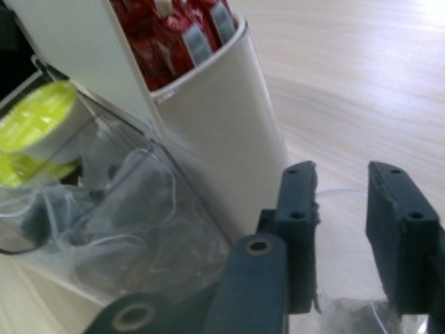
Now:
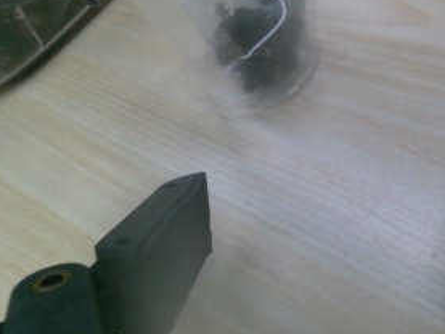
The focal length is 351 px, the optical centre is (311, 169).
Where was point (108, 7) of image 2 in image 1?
hidden
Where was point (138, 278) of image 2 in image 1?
on the gripper
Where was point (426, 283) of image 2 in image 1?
out of view
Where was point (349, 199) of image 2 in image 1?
out of view
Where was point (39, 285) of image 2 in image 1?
on the gripper
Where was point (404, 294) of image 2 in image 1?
out of view
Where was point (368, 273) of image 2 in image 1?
out of view
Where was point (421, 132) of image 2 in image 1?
out of view
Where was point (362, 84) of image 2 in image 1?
out of view
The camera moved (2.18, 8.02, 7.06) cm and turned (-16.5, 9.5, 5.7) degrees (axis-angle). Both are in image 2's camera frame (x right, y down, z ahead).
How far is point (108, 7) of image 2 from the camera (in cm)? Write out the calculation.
Match in image 1: hidden, so can't triangulate
Depth ≈ 17.1 cm
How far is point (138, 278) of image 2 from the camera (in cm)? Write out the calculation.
Match in image 1: it moves with the camera, so can't triangulate
Depth ≈ 6.1 cm
